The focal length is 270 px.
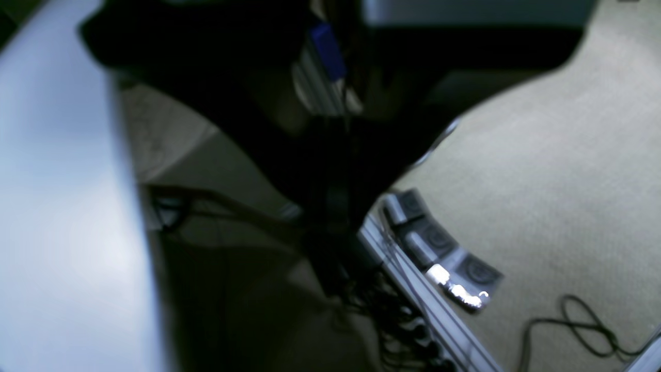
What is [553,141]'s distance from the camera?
0.784 m

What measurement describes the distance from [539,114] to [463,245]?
459 millimetres

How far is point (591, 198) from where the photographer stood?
0.694 meters

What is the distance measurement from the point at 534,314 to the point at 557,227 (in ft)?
0.728

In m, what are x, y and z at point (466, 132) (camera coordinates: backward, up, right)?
(-0.888, 0.175, 0.429)

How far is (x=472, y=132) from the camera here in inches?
34.68

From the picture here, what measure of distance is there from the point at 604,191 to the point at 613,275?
0.676 feet

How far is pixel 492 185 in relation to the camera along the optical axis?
787 millimetres

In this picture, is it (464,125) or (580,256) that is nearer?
(580,256)

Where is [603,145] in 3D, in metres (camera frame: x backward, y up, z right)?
(-0.734, 0.108, 0.718)

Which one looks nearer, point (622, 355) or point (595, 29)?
point (622, 355)

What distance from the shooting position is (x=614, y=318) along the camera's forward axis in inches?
22.73

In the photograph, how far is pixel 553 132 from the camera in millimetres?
794

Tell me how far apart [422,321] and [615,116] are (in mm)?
761

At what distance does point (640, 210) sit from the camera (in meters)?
0.646

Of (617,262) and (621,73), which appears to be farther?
(621,73)

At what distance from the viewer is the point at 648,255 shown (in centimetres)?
60.2

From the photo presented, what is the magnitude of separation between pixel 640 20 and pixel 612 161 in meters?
0.546

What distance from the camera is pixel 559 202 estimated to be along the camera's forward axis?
0.715 meters

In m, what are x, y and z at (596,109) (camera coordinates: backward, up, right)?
(-0.778, 0.217, 0.740)

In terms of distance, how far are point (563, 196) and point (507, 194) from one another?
0.397 ft
